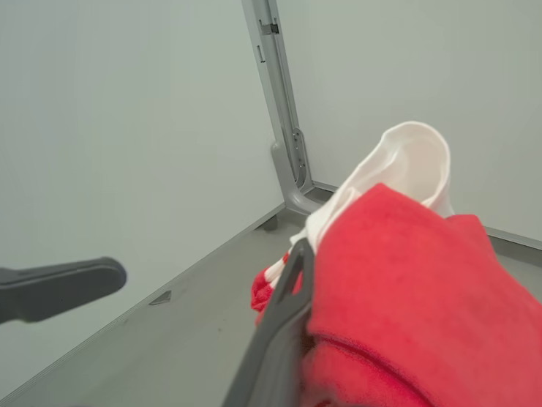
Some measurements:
sensor-to-spot at (150,338) distance: 0.807 metres
the spot at (178,77) range from camera: 0.709 metres
measured distance the spot at (43,151) to the spot at (385,359): 0.667 metres
